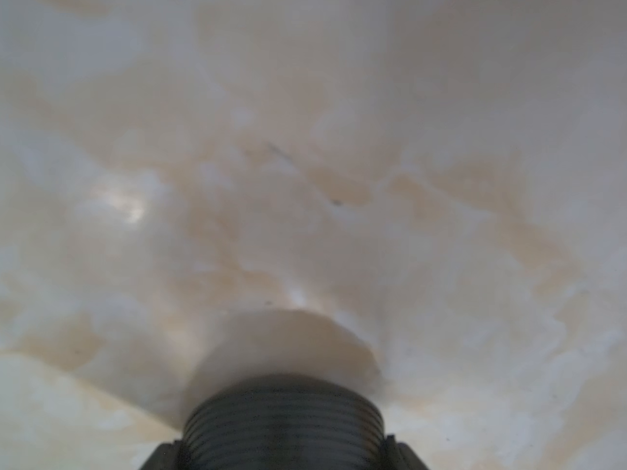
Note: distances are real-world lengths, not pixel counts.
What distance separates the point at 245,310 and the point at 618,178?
8.4cm

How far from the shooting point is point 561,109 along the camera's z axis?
0.228 feet

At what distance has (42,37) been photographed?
47 mm

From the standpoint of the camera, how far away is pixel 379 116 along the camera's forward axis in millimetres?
63

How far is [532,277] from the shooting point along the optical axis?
0.086 metres

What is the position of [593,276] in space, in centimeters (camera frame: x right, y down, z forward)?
(6.8, 1.0, 9.0)

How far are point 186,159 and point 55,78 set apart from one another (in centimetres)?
2.3

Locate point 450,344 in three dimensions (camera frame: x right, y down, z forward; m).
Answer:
(0.036, 0.028, 0.091)

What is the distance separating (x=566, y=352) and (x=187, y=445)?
0.356 feet

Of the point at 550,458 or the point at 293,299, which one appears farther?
the point at 550,458

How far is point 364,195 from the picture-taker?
0.226 ft

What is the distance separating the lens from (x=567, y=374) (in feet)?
0.346

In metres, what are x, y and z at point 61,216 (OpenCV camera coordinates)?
(-0.049, -0.003, 0.058)

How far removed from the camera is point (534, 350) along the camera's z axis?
0.098 meters

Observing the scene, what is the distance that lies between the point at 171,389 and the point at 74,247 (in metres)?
0.043

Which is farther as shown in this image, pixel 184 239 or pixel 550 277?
pixel 550 277

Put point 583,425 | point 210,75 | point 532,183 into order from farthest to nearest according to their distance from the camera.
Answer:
point 583,425, point 532,183, point 210,75

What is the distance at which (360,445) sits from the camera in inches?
3.17

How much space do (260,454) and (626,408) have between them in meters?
0.126

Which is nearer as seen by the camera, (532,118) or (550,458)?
(532,118)

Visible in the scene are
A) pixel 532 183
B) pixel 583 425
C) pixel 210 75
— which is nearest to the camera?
pixel 210 75

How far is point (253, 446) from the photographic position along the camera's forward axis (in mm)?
73

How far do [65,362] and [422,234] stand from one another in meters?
0.089
